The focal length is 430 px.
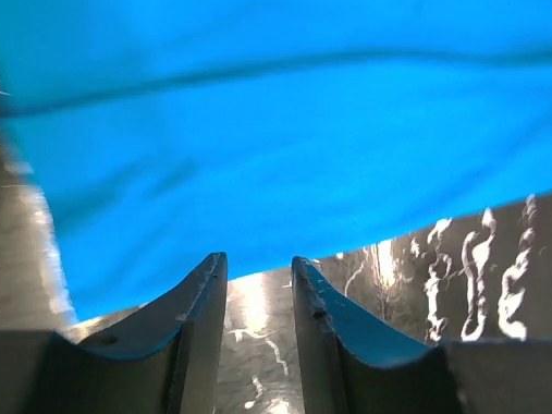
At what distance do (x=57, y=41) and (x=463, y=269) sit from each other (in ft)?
1.03

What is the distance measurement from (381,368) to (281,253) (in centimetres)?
23.9

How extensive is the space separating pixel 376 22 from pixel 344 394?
25.5 centimetres

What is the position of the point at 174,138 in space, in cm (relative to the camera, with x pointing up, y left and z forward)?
(3.9, 5.8, 24.3)

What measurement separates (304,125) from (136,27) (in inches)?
4.34

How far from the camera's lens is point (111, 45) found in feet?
0.73

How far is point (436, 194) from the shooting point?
30.5 centimetres

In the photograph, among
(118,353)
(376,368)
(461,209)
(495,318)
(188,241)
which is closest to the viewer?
(376,368)

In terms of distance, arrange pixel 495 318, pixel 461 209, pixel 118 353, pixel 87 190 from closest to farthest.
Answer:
1. pixel 118 353
2. pixel 87 190
3. pixel 461 209
4. pixel 495 318

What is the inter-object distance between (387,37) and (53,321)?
268 millimetres

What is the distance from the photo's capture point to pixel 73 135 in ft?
0.74

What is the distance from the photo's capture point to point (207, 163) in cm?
25.3

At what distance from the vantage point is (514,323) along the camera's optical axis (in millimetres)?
363

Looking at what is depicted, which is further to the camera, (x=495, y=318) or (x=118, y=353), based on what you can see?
(x=495, y=318)

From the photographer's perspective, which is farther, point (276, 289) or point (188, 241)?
point (276, 289)

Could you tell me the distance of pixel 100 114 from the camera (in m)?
0.23

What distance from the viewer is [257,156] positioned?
26.0 cm

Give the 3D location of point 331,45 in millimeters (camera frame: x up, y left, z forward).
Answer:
(98, -33, 257)

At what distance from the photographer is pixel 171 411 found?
2.45 inches

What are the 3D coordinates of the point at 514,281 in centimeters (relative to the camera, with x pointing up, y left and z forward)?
(-6.1, -19.6, 35.1)

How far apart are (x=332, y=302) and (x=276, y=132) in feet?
0.57

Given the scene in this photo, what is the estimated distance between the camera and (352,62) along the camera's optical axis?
26.4 centimetres

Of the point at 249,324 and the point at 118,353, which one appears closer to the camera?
the point at 118,353
